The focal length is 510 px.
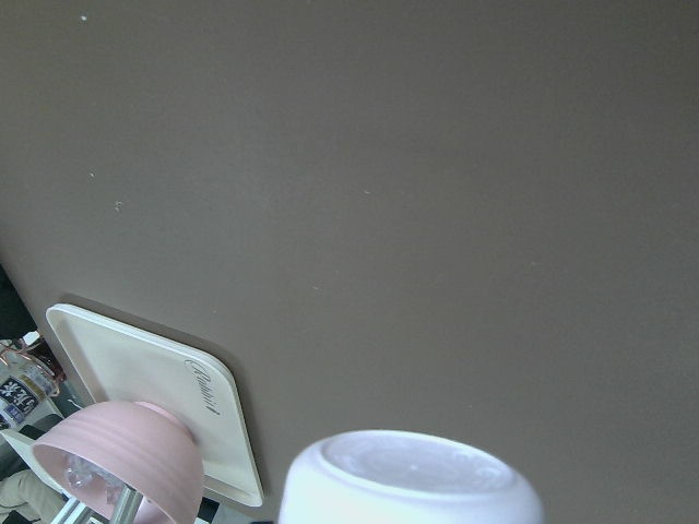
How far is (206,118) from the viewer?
0.293 metres

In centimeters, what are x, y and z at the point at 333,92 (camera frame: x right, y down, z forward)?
(-0.8, -8.6, 25.2)

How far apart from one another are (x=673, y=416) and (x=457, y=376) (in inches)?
5.13

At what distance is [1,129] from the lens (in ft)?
1.221

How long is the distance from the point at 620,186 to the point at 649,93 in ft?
0.140

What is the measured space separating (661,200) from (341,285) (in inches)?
7.46

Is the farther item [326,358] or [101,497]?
[101,497]

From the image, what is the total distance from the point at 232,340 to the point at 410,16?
0.307 m

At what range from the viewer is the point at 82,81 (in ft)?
1.019

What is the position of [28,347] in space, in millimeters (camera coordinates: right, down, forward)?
(-383, 99, 604)

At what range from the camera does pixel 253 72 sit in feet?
0.858

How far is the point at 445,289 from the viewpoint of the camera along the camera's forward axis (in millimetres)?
308

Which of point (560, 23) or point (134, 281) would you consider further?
point (134, 281)

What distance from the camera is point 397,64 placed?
23.1cm

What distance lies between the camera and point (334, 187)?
290mm

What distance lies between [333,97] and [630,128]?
13.5 centimetres

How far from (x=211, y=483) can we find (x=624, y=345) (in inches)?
22.23

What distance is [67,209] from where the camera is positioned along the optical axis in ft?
1.333

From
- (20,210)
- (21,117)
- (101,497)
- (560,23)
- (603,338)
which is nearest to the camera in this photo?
(560,23)

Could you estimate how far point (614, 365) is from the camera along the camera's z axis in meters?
0.295

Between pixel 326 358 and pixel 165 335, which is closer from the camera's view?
pixel 326 358

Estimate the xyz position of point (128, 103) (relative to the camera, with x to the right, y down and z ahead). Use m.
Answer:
(-0.135, -0.098, 0.308)

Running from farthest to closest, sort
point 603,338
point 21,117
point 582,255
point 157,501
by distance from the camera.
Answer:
point 157,501 → point 21,117 → point 603,338 → point 582,255
